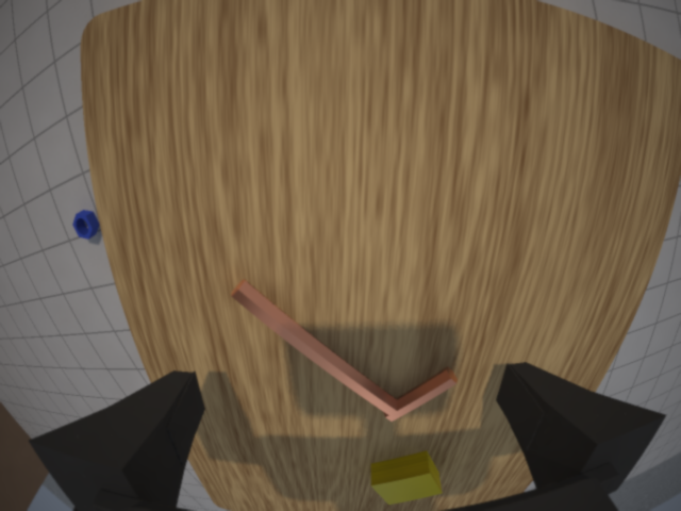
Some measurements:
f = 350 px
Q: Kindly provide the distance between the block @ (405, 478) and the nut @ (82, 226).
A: 18.0 centimetres.
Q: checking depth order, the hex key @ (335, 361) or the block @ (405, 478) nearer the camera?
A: The hex key.
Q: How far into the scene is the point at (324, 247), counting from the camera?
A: 10.7 centimetres.
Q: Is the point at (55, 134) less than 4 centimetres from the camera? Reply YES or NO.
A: NO.
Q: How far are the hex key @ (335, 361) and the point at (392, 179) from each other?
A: 6.6 centimetres.
